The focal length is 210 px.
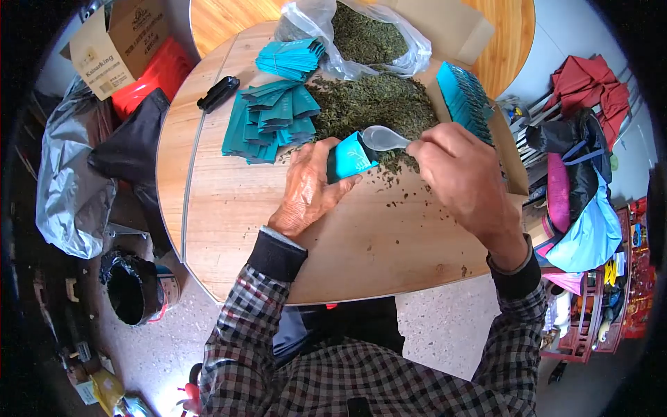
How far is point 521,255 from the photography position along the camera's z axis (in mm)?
183

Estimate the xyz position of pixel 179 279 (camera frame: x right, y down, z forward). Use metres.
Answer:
(-0.882, 0.354, 0.923)

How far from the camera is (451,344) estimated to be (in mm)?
1125

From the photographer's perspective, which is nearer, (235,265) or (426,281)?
(235,265)

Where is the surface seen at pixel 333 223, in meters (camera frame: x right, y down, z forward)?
(-0.005, 0.011, 0.383)

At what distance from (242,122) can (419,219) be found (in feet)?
1.307

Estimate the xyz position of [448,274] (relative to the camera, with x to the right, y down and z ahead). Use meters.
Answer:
(0.242, 0.124, 0.407)

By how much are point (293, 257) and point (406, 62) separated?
566 millimetres

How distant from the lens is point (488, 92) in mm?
749

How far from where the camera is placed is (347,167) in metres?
0.311

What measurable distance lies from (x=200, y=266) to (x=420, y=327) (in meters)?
1.256

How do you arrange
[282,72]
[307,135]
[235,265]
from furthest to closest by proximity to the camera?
[282,72] > [307,135] > [235,265]

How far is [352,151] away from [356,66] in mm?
240

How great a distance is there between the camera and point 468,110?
0.347m

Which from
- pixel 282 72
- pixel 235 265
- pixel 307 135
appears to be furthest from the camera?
pixel 282 72

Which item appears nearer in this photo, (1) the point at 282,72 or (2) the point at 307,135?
(2) the point at 307,135

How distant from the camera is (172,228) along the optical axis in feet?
1.176

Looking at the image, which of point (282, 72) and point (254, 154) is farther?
point (282, 72)

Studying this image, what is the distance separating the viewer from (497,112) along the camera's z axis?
49.0 centimetres

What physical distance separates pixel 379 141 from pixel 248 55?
1.608 ft

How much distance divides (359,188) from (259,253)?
216 millimetres

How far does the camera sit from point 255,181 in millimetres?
373

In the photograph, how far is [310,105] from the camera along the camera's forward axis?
37.2cm
